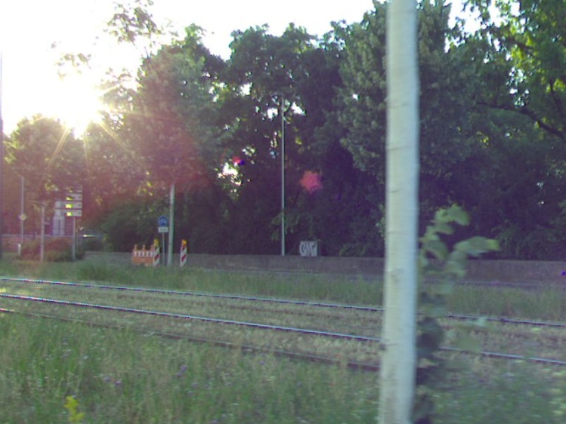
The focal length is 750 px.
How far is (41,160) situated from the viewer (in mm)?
32558

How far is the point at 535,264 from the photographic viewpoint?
26690 millimetres

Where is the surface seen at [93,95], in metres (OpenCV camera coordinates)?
(-12.43, -7.58, 53.01)

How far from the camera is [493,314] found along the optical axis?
498 inches

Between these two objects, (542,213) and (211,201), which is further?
(211,201)

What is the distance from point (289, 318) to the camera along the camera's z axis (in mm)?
12406

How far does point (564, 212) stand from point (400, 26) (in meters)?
25.3

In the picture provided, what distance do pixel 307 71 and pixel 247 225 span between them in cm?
995

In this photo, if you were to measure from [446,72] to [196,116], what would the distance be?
10.8 meters

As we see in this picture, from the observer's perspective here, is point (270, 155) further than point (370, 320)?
Yes

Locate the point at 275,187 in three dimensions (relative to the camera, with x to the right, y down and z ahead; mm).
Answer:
(-301, -1275, 41342)

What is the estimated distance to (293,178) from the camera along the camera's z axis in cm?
4070

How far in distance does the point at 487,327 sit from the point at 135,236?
1710 inches

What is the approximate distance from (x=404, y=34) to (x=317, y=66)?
32469mm

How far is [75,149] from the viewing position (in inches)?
1335

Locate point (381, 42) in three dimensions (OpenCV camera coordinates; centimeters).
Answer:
(43, -71, 320)

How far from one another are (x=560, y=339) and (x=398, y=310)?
15.4ft

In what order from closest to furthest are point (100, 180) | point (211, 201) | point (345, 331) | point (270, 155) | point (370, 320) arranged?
point (345, 331) → point (370, 320) → point (270, 155) → point (211, 201) → point (100, 180)

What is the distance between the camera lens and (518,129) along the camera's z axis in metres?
65.9

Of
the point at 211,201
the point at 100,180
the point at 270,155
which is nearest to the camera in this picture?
the point at 270,155

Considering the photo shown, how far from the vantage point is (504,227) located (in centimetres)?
2884

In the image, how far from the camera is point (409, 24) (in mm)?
3083

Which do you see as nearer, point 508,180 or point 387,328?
point 387,328
